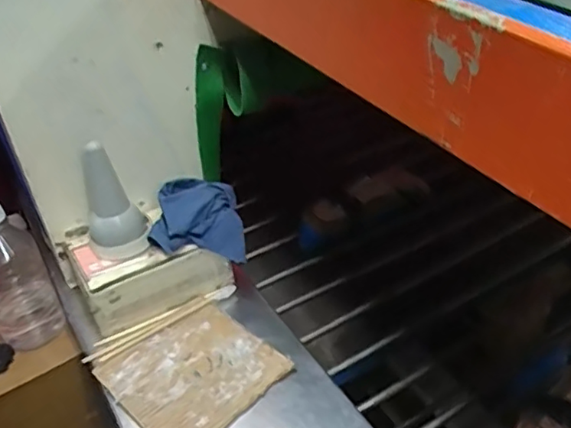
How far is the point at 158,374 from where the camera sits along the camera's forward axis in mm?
732

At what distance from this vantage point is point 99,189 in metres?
0.735

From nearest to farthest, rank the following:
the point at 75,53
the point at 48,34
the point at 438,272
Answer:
the point at 48,34 → the point at 75,53 → the point at 438,272

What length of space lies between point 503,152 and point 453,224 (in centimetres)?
62.8

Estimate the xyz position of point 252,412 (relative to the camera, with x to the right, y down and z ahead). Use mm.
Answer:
(-38, 229, 691)

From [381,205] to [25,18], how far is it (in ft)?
2.036

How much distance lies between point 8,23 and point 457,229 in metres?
0.723

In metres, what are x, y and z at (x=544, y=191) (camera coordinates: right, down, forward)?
(0.157, -0.014, 0.362)

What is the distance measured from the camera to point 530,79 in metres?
0.340

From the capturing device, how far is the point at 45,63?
0.674 metres

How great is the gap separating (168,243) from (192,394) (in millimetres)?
195

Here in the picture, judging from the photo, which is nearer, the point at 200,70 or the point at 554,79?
the point at 554,79

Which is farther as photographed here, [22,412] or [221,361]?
[22,412]

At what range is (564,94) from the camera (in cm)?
32.5

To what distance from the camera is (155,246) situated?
0.793 m

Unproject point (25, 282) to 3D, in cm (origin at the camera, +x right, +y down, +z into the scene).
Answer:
(-38.6, 10.2, 88.9)

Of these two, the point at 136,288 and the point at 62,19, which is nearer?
the point at 62,19

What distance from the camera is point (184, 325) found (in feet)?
2.610

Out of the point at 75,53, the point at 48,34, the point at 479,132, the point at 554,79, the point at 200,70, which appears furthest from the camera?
the point at 200,70

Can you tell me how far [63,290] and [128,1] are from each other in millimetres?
433

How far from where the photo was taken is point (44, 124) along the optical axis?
73.9 centimetres

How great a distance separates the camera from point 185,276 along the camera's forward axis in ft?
2.665

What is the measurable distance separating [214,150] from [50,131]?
25.2 centimetres
